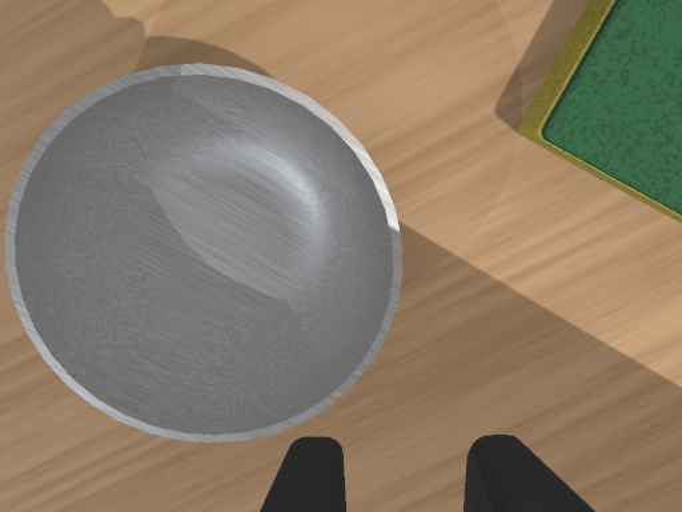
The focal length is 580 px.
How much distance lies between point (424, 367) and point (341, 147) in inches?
4.07

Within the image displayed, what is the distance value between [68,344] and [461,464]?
0.166 meters

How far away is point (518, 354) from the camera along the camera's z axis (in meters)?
0.238

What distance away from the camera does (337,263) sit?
0.213 metres

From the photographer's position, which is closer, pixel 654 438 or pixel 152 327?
pixel 152 327

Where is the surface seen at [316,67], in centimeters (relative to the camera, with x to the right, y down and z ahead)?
(-0.9, -6.7, 20.5)

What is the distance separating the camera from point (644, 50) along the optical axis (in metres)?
0.181

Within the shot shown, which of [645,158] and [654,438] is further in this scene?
[654,438]

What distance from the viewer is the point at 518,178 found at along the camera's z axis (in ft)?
0.718

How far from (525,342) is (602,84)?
105mm

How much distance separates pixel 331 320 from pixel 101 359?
0.081 meters

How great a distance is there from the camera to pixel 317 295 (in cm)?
21.8

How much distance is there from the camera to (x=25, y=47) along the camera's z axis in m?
0.199

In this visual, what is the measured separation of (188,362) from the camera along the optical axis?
0.710 ft

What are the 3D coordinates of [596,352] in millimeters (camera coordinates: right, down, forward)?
(106, 40, 240)

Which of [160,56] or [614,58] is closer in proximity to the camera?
[614,58]

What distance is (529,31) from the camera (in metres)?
0.205

